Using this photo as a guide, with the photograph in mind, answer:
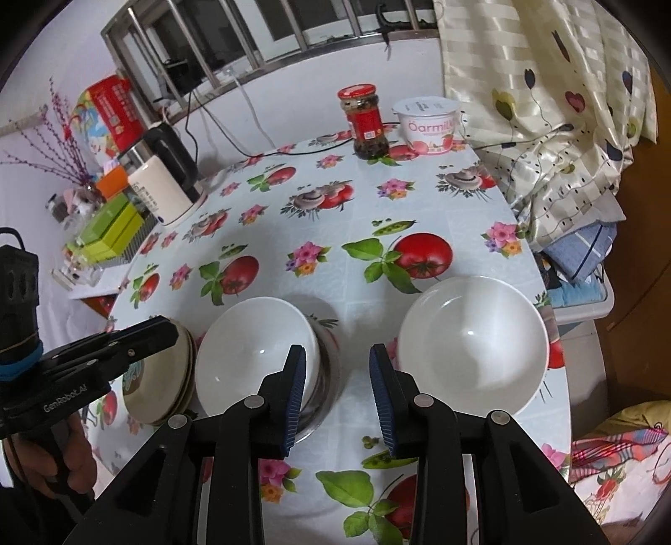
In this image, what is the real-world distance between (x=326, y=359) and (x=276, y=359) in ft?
0.149

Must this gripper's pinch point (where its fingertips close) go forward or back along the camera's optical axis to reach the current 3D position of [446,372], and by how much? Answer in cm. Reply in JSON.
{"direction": "forward", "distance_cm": 5.2}

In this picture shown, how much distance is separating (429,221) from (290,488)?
13.10 inches

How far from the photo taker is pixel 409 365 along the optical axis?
0.162 m

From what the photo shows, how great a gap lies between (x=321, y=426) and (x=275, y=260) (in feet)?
0.723

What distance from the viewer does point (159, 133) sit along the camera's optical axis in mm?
361

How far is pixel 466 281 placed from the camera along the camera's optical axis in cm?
17.8

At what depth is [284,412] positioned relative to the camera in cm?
7.5

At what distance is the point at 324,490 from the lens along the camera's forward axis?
16.9cm

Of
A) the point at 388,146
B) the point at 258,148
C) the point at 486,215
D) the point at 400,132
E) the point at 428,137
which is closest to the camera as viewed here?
the point at 486,215

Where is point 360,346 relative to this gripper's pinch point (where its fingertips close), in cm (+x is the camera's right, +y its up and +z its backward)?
(2.3, -2.2, -11.0)

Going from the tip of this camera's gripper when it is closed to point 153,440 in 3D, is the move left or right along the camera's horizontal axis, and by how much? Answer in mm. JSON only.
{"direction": "left", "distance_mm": 55}

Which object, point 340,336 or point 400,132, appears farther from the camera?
point 400,132

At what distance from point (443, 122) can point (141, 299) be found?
0.639 meters

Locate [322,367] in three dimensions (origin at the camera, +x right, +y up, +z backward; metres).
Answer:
(-0.010, -0.063, -0.191)

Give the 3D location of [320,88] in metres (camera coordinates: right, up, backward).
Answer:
(-0.038, 0.513, -0.528)

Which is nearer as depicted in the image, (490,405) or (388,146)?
(490,405)

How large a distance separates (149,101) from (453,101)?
91.7cm

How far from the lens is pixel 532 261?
218 millimetres

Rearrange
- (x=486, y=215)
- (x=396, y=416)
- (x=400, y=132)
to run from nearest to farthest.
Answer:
(x=396, y=416), (x=486, y=215), (x=400, y=132)

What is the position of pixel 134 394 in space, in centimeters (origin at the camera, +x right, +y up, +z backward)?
(-27.2, -14.9, -24.9)

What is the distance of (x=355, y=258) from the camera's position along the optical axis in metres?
0.303

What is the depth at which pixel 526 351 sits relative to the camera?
5.83 inches

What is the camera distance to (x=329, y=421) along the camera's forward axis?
20.7 centimetres

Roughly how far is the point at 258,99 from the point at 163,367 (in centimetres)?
68.8

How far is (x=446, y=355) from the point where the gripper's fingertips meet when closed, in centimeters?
10.8

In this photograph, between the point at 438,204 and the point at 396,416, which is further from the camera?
the point at 438,204
